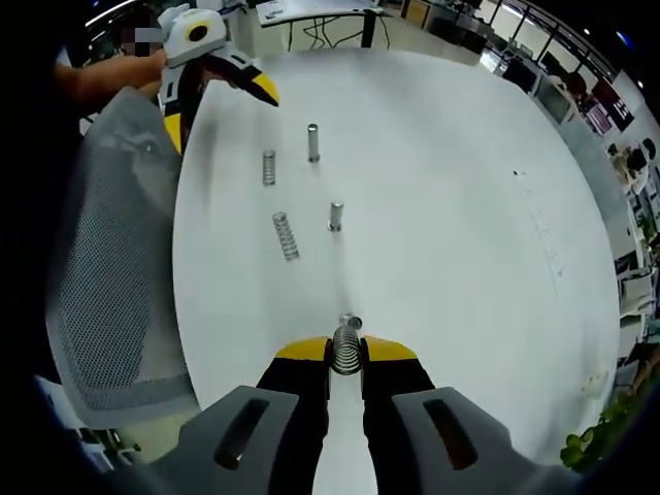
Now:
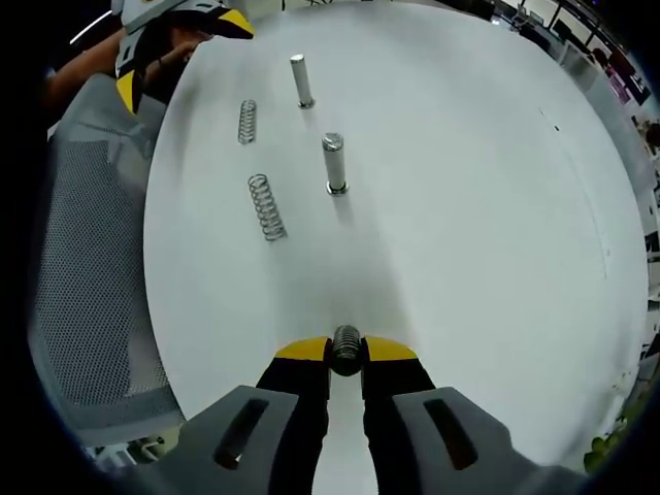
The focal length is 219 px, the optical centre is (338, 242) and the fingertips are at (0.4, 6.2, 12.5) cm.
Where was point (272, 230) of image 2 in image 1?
[289, 253]
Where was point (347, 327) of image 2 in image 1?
[346, 327]
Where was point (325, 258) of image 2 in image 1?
[325, 274]
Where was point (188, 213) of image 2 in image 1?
[218, 234]
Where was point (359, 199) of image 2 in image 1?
[349, 235]
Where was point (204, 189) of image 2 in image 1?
[233, 217]
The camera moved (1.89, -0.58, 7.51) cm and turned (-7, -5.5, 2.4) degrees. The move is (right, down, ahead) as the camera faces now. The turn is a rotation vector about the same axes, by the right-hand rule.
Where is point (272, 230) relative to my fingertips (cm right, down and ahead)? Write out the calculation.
In image 1: (289, 253)
Lens distortion: small
Corrected for the turn = (289, 253) rotated by (7, 5.5, -2.4) degrees = (311, 228)
Disparity in x = 311 - 272 = 39 px
Pixels from centre = 311 - 338 = -27 px
Depth = (focal length * move right - pixels from centre * move ahead) / disparity = (219 * 1.89 - (-27) * 7.51) / 39 = (413.91 - (-202.77)) / 39 = 616.68 / 39 = 15.8 cm
Right of the camera = (x - centre x) * depth / focal length = (272 - 338) * 15.8 / 219 = -4.8 cm
Down from the camera = (y - centre y) * depth / focal length = (230 - 242) * 15.8 / 219 = -0.9 cm
Offset = (right, down, depth) - fingertips = (-4.8, -0.9, 15.8) - (0.4, 6.2, 12.5) = (-5.2, -7.1, 3.3) cm
If I closed now, would that point be between the fingertips? no
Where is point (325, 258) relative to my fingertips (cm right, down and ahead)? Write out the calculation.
In image 1: (325, 274)
Lens distortion: small
Corrected for the turn = (325, 274) rotated by (7, 5.5, -2.4) degrees = (347, 247)
Disparity in x = 347 - 325 = 22 px
Pixels from centre = 347 - 338 = 9 px
Depth = (focal length * move right - pixels from centre * move ahead) / disparity = (219 * 1.89 - 9 * 7.51) / 22 = (413.91 - 67.59) / 22 = 346.32 / 22 = 15.7 cm
Right of the camera = (x - centre x) * depth / focal length = (325 - 338) * 15.7 / 219 = -0.9 cm
Down from the camera = (y - centre y) * depth / focal length = (258 - 242) * 15.7 / 219 = 1.1 cm
Offset = (right, down, depth) - fingertips = (-0.9, 1.1, 15.7) - (0.4, 6.2, 12.5) = (-1.3, -5.1, 3.2) cm
If I closed now, would that point be between the fingertips? no
